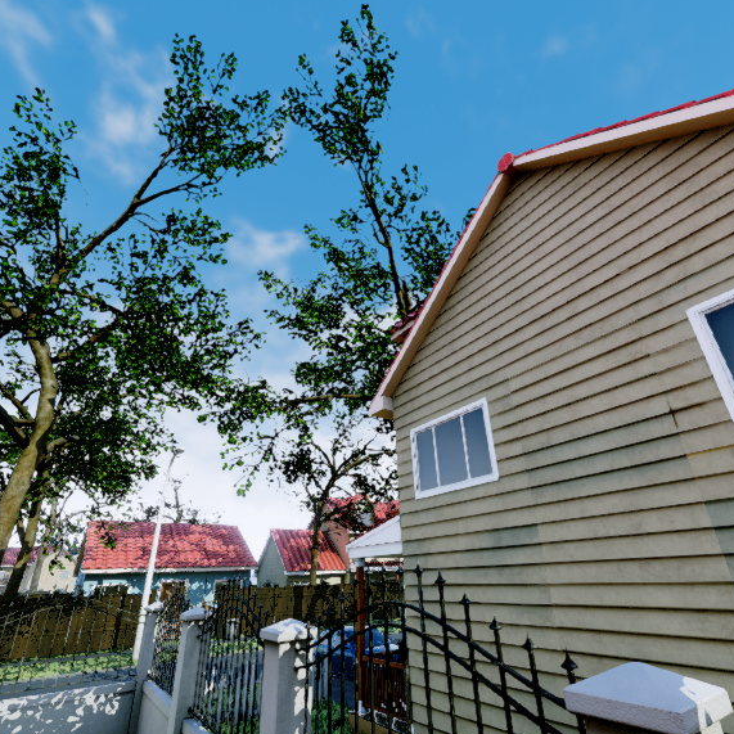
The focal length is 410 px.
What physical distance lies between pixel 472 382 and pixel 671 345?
10.1ft

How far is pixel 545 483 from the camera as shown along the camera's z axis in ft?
18.7

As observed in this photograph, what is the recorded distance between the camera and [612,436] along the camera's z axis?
202 inches

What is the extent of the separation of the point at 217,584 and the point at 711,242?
31484 mm

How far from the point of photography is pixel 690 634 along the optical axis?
4009 mm

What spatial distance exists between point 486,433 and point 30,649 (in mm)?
23850

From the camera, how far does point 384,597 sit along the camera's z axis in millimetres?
2967

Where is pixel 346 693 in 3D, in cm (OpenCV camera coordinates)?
(-56, 901, 1099)

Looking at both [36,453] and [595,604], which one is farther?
[36,453]

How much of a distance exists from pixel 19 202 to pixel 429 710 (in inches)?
619

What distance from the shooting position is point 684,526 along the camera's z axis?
14.1 ft

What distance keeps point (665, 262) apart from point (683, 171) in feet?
3.94

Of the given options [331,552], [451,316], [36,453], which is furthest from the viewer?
[331,552]

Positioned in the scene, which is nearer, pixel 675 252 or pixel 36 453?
pixel 675 252

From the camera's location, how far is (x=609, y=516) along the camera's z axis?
16.1ft

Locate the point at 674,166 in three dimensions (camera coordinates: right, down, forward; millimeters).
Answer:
(3948, -2560, 5351)

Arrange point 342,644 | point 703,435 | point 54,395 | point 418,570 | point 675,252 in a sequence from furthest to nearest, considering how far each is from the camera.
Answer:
point 54,395 > point 675,252 > point 703,435 > point 342,644 > point 418,570

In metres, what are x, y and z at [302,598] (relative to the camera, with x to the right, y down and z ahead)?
(-4.12, 14.94, 25.93)

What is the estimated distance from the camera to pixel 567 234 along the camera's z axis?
21.1 ft

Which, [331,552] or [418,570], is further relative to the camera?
[331,552]

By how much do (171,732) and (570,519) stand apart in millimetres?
6270

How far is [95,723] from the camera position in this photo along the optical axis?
7.52 metres

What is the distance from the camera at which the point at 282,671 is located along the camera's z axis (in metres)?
3.64
